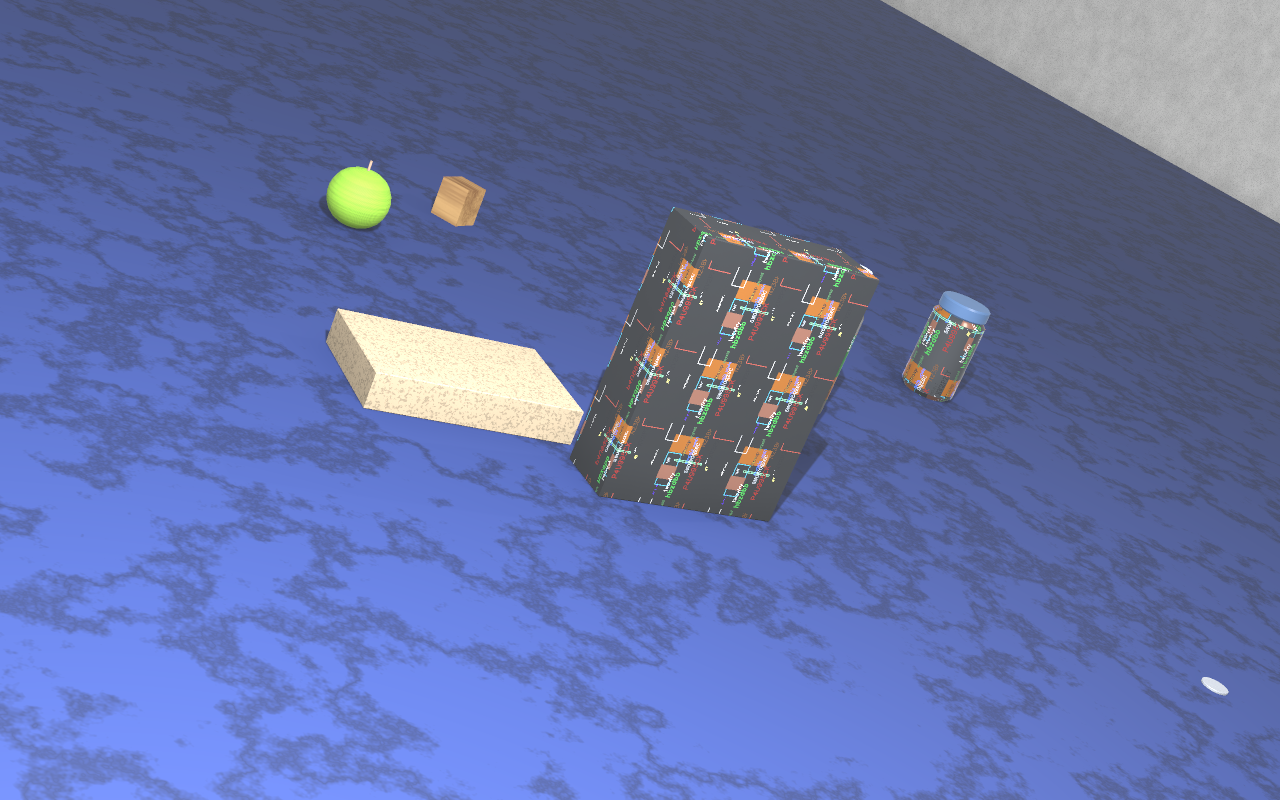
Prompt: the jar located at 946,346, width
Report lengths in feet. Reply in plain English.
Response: About 0.2 feet across.

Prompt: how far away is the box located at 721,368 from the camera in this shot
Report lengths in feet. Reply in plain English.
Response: About 4.3 feet from the camera.

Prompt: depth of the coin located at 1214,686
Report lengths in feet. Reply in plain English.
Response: Around 4.7 feet.

